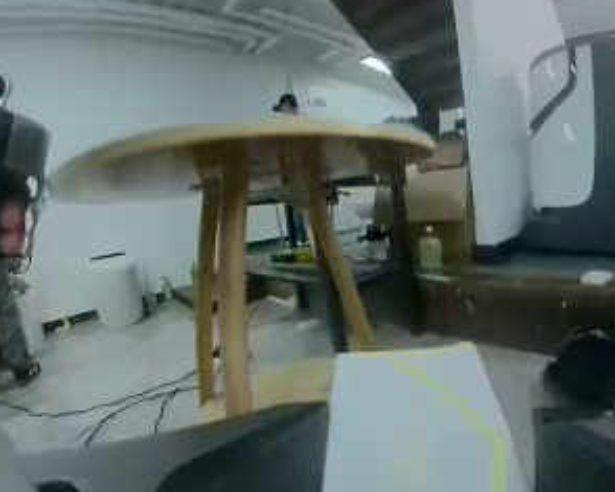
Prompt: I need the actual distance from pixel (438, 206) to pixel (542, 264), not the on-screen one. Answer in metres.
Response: 0.5m

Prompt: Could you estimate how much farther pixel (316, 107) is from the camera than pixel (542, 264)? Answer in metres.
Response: 2.8m

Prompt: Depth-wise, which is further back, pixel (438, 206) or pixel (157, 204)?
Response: Pixel (157, 204)

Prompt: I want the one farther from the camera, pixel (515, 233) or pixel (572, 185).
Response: Pixel (515, 233)

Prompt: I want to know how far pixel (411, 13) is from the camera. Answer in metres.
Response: 2.2m

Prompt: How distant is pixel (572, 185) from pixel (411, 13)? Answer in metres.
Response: 2.1m

